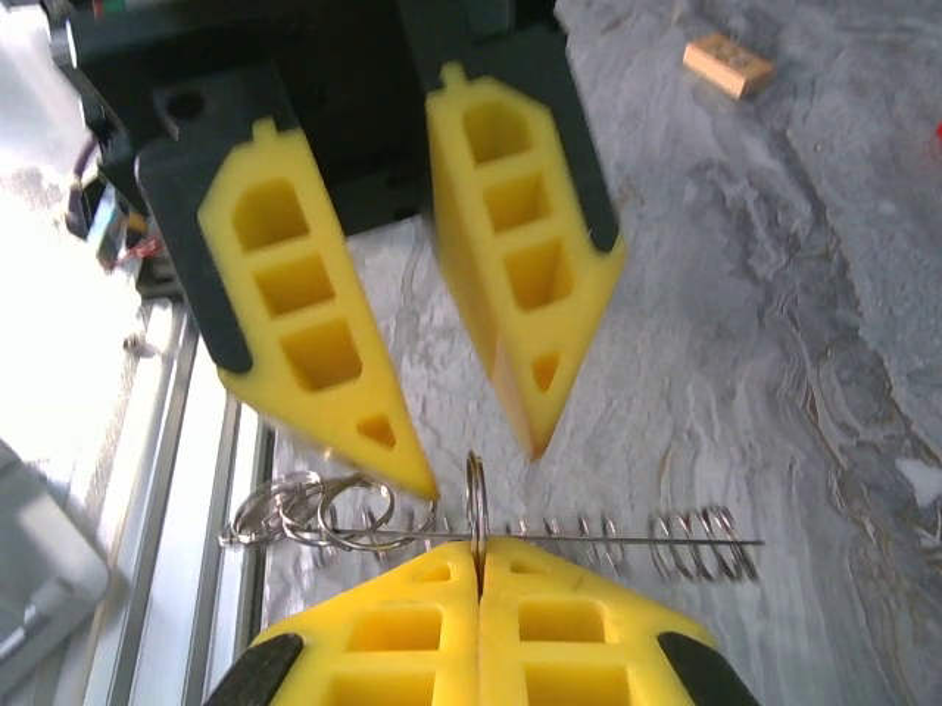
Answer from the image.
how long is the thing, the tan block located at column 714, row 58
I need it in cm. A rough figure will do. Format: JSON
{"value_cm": 6}
